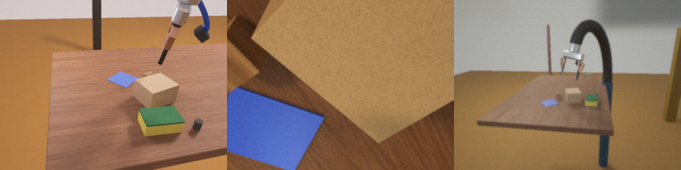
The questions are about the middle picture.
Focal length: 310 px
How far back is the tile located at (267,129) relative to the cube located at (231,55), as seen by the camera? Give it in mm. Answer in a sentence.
The tile located at (267,129) is 80 mm farther back.
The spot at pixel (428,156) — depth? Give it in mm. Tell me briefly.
301 mm or so.
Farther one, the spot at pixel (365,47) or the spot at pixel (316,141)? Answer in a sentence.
That's the spot at pixel (316,141).
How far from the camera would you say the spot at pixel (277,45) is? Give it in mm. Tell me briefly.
About 163 mm from the camera.
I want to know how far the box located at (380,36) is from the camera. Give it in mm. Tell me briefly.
Depth: 160 mm.
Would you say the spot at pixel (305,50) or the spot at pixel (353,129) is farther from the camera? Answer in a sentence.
The spot at pixel (353,129) is the farther one.
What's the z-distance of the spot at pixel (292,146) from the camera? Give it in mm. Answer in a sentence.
It's about 293 mm away.
